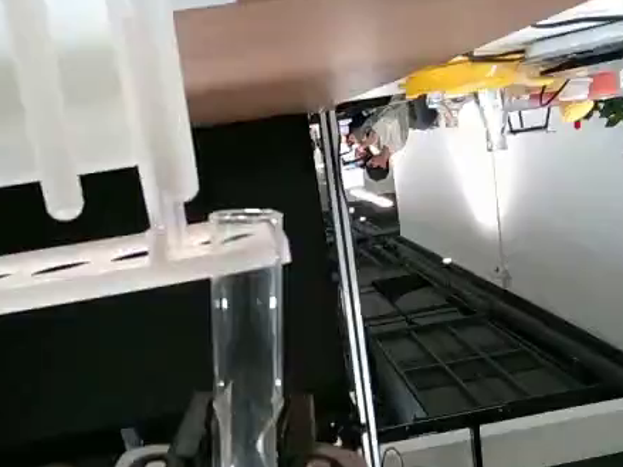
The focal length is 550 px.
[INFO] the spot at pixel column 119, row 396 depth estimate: 1.397 metres
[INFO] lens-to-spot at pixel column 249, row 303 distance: 0.136 metres
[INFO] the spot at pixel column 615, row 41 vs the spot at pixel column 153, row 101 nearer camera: The spot at pixel column 153, row 101
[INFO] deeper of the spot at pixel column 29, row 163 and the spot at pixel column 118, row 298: The spot at pixel column 118, row 298
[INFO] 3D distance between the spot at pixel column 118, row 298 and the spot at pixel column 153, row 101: 1.343 metres
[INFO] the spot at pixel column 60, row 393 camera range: 1.365 metres
